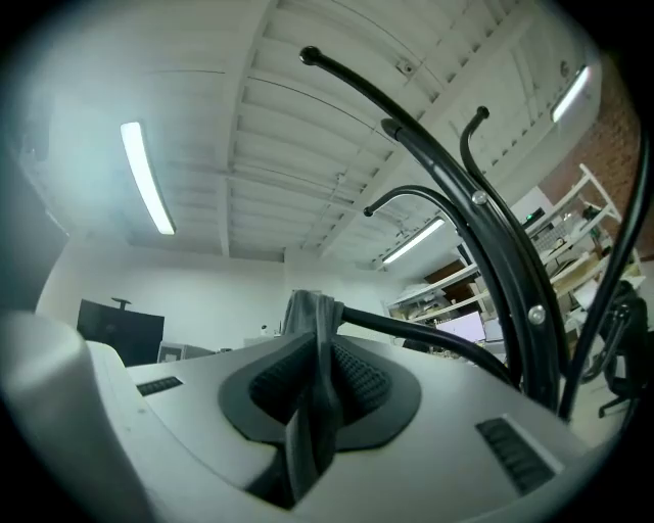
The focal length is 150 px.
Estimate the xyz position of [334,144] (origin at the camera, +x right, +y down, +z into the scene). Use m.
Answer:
(0.087, -1.042, 1.191)

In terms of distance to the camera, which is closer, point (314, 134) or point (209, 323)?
point (314, 134)

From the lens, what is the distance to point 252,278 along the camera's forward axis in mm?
2135

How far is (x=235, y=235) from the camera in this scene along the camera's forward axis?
2018 mm

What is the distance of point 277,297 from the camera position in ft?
7.109

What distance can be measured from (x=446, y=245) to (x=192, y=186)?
154.48 inches

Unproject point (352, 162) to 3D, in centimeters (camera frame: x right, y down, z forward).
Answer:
(26.9, -97.0, 137.1)

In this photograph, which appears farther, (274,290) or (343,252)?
(343,252)

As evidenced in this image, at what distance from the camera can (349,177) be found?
1522 millimetres

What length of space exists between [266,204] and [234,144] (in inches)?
29.44

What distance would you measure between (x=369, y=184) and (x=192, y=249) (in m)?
2.565

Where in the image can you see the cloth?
(308,307)

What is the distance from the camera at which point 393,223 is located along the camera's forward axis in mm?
2292

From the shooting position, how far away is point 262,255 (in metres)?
2.390

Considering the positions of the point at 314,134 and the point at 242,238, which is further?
the point at 242,238

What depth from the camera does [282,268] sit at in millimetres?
2439

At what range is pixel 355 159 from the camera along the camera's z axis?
1.341 meters

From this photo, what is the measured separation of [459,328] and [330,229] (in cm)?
219.5
